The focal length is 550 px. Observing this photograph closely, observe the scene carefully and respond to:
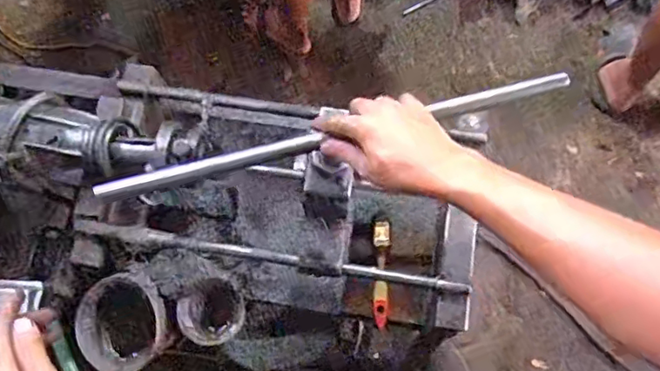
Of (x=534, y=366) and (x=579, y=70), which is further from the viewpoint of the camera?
(x=579, y=70)

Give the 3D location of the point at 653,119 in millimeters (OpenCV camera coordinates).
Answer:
(909, -185, 1538)

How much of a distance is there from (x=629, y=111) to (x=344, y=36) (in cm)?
84.0

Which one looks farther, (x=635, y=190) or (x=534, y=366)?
(x=635, y=190)

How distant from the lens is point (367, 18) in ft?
5.286

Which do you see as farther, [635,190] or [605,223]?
[635,190]

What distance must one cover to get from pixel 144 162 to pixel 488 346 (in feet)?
3.291

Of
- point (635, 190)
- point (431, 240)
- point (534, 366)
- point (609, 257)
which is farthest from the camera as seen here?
point (635, 190)

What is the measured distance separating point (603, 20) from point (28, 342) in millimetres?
1688

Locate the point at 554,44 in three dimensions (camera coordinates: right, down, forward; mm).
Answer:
(670, -420, 1635)

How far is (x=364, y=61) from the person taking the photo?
1630 millimetres

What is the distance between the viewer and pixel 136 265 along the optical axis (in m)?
0.716

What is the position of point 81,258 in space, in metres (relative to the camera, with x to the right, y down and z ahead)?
(-0.335, 0.098, 0.737)

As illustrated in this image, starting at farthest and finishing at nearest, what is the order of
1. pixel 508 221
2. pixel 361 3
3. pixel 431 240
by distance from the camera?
pixel 361 3
pixel 431 240
pixel 508 221

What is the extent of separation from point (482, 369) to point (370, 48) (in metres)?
0.939

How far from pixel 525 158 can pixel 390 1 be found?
0.600m

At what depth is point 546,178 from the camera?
148.8 centimetres

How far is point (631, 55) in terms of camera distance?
59.38 inches

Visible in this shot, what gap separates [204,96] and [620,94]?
4.183ft

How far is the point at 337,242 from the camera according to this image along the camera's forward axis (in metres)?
0.695

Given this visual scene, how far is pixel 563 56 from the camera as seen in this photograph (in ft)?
5.369

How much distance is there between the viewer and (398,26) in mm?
1620

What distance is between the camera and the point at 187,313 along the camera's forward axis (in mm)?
739
